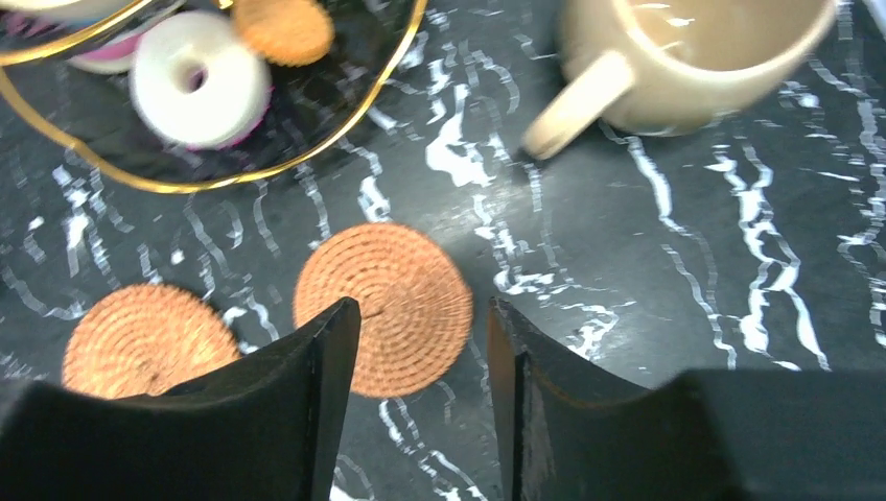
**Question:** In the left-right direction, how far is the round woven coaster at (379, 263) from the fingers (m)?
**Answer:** 0.027 to the left

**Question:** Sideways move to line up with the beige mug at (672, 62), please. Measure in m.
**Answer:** 0.093 to the right

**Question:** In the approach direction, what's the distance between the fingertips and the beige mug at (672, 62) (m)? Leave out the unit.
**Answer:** 0.076

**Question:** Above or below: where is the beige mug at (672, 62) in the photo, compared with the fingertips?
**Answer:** above

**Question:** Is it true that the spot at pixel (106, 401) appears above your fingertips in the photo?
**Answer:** no

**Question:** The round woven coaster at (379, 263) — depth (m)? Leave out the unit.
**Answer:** 0.255

